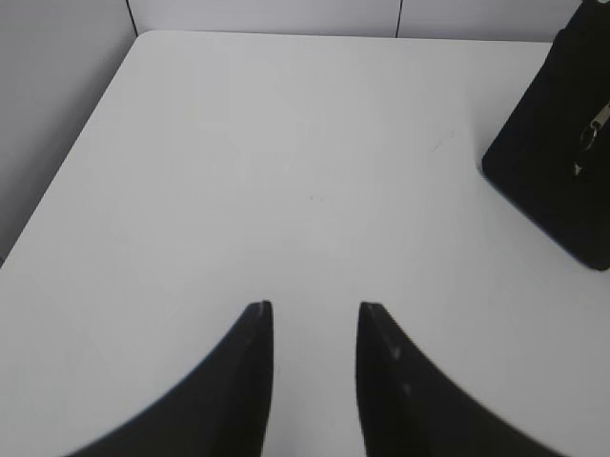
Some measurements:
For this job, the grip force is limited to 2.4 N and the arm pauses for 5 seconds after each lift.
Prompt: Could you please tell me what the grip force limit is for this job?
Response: The grip force limit is 2.4 N.

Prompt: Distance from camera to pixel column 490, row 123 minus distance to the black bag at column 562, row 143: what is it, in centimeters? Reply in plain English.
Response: Approximately 14.7 cm.

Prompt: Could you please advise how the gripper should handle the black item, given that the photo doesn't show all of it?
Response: Move the camera to bring the whole item into view first, then grip it gently and lift it slowly.

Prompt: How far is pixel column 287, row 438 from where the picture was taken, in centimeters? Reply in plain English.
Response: Depth: 32.6 cm.

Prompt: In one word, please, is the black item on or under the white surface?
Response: On

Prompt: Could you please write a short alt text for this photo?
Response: Two dark gripper fingers reach over a mostly empty white surface, with a black item partly in view at the right.

